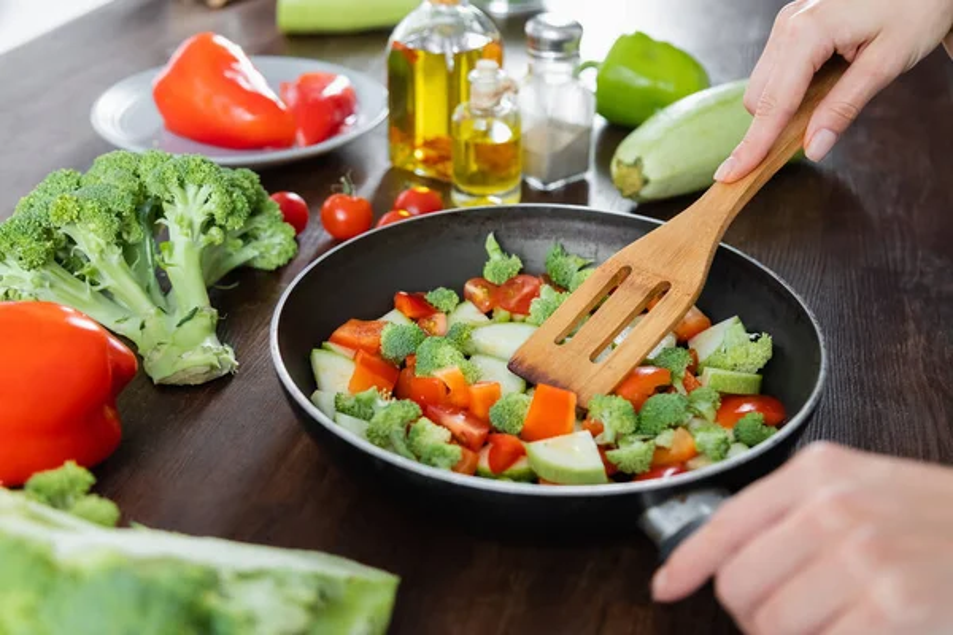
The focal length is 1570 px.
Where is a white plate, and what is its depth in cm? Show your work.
Position in the image: (148, 129)
Opposite edges: (94, 123), (386, 103)
Size in pixels = sqrt((386 - 94)^2 + (123 - 103)^2) = 293 px
Real size: about 18.8 cm
Depth = focal length * real size / size in pixels = 1570 * 18.8 / 293 = 100.7 cm
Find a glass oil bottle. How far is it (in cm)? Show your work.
Position in the image: (486, 142)
Opposite edges: (485, 203), (491, 61)
Size in pixels = sqrt((491 - 485)^2 + (203 - 61)^2) = 142 px
Real size: about 8.4 cm
Depth = focal length * real size / size in pixels = 1570 * 8.4 / 142 = 92.9 cm
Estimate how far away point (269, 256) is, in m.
0.87
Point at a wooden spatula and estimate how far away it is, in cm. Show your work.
Position in the image: (650, 277)
Opposite edges: (548, 381), (844, 64)
Size in pixels = sqrt((844 - 548)^2 + (381 - 64)^2) = 434 px
Real size: about 20.9 cm
Depth = focal length * real size / size in pixels = 1570 * 20.9 / 434 = 75.6 cm
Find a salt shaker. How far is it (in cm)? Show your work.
Position in the image: (555, 105)
Opposite edges: (551, 13), (556, 188)
Size in pixels = sqrt((556 - 551)^2 + (188 - 13)^2) = 175 px
Real size: about 10.6 cm
Depth = focal length * real size / size in pixels = 1570 * 10.6 / 175 = 95.1 cm
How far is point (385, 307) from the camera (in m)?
0.81
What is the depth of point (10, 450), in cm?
70.5
